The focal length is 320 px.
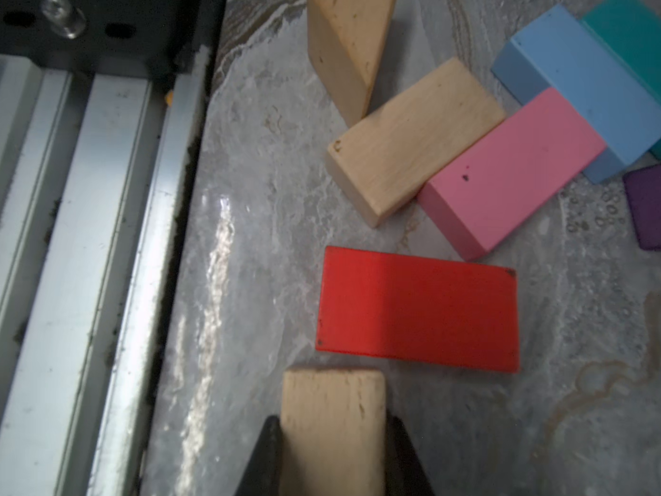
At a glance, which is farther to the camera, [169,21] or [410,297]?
[169,21]

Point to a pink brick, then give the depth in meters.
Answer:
[511,174], 0.107 meters

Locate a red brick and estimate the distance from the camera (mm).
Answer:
[417,309], 95 mm

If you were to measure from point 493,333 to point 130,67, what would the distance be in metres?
0.148

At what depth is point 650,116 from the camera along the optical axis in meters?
0.115

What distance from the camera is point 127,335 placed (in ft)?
0.332

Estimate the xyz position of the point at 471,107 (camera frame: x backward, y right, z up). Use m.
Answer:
(-0.114, 0.050, 0.047)

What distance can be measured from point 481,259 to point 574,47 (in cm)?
8.3

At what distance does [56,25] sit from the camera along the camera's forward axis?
4.42 inches

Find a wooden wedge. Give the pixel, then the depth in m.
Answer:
(348,40), 0.102 m

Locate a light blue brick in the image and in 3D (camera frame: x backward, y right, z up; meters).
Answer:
(585, 79), at (-0.117, 0.094, 0.058)

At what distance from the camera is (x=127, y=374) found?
9.9 centimetres

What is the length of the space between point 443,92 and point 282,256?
7.9 centimetres

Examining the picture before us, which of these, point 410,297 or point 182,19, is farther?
point 182,19

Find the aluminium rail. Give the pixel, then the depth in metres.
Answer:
[56,273], 0.104 metres

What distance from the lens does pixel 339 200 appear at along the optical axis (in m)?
0.117

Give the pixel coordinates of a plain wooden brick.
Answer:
(332, 475)

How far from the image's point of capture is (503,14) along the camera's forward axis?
0.461ft

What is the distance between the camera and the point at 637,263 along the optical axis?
115 millimetres

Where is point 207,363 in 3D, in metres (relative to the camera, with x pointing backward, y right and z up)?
(-0.101, -0.039, -0.034)

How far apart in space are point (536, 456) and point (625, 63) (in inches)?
5.34

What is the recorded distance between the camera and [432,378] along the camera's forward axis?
0.337 feet
